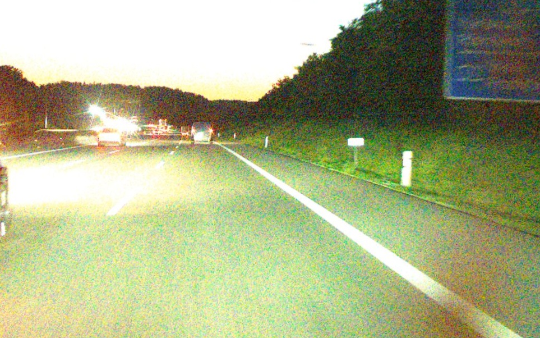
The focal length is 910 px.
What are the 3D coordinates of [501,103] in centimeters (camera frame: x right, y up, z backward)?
(769, 209, -3061)

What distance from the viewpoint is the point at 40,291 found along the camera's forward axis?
8.35 metres

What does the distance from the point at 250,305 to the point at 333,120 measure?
66557 millimetres

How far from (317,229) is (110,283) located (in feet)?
18.7

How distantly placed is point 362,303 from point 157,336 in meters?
2.20

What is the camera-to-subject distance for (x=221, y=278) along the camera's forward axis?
30.7 feet

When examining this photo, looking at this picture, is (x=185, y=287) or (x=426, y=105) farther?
(x=426, y=105)

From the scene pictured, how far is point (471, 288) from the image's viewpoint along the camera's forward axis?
9.17 m

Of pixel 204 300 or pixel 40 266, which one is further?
pixel 40 266

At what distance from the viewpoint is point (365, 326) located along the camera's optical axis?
7.26 metres

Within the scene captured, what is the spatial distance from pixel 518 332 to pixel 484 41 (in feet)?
60.1

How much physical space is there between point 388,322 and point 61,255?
4621mm

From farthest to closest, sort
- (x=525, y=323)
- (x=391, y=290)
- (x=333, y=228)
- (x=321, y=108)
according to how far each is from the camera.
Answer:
(x=321, y=108), (x=333, y=228), (x=391, y=290), (x=525, y=323)

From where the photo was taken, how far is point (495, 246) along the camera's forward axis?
12603mm

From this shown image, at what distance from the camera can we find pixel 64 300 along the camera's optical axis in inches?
311

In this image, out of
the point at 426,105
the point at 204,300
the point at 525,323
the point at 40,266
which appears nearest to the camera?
the point at 525,323

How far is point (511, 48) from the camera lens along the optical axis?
24.5 m

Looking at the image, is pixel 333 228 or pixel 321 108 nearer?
pixel 333 228

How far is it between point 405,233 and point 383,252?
224 cm

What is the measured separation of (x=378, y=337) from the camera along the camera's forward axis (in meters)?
6.93

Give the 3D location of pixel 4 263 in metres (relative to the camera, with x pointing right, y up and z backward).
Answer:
(-2.97, -1.00, -10.04)

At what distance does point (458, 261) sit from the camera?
11.1m

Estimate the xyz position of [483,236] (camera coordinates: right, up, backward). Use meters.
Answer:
(3.18, -0.95, -13.75)
